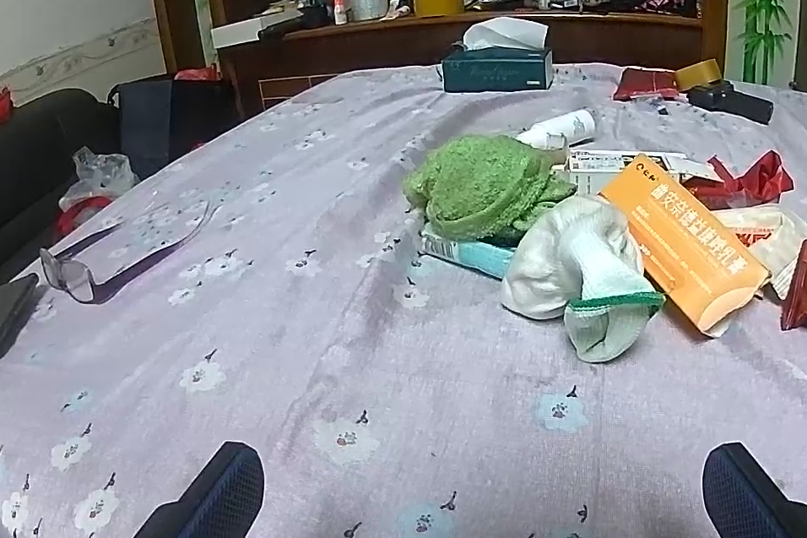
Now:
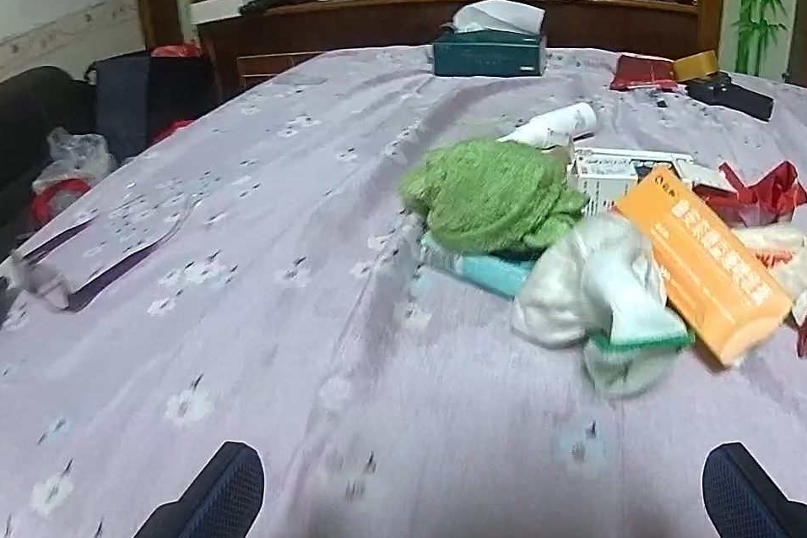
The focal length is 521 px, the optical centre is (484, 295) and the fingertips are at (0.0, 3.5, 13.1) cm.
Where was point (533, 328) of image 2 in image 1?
[520, 303]
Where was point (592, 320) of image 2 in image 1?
[570, 288]
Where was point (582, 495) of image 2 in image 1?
[558, 447]
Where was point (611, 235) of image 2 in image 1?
[586, 209]
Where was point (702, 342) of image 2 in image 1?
[679, 310]
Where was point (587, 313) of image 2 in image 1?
[565, 282]
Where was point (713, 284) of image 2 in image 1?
[691, 258]
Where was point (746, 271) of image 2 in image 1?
[722, 245]
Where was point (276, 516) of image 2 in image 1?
[273, 463]
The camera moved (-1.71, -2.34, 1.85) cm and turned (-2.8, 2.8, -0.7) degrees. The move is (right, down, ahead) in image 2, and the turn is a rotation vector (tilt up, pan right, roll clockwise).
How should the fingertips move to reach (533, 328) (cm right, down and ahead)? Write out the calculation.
Match in image 1: (520, 303)
Lens distortion: small
With the camera's turn undone = (520, 303) rotated by (2.8, -2.8, 0.7) degrees = (495, 278)
Disparity in y = 278 - 328 = -50 px
Pixels from centre = 278 - 295 = -17 px
Depth = (focal length * move down - pixels from centre * move ahead) / disparity = (521 * (-2.34) - (-17) * 1.85) / (-50) = (-1219.14 - (-31.45)) / (-50) = -1187.69 / (-50) = 23.8 cm
Right of the camera = (x - centre x) * depth / focal length = (533 - 484) * 23.8 / 521 = 2.2 cm
Down from the camera = (y - centre y) * depth / focal length = (328 - 295) * 23.8 / 521 = 1.5 cm
Offset = (right, down, depth) - fingertips = (2.2, 1.5, 23.8) - (0.0, 3.5, 13.1) = (2.2, -2.0, 10.7) cm
Between the fingers? no
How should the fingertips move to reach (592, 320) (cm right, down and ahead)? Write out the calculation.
Match in image 1: (570, 288)
Lens distortion: small
With the camera's turn undone = (570, 288) rotated by (2.8, -2.8, 0.7) degrees = (544, 264)
Disparity in y = 264 - 320 = -56 px
Pixels from centre = 264 - 295 = -31 px
Depth = (focal length * move down - pixels from centre * move ahead) / disparity = (521 * (-2.34) - (-31) * 1.85) / (-56) = (-1219.14 - (-57.35)) / (-56) = -1161.79 / (-56) = 20.7 cm
Right of the camera = (x - centre x) * depth / focal length = (592 - 484) * 20.7 / 521 = 4.3 cm
Down from the camera = (y - centre y) * depth / focal length = (320 - 295) * 20.7 / 521 = 1.0 cm
Offset = (right, down, depth) - fingertips = (4.3, 1.0, 20.7) - (0.0, 3.5, 13.1) = (4.3, -2.5, 7.6) cm
Between the fingers? no
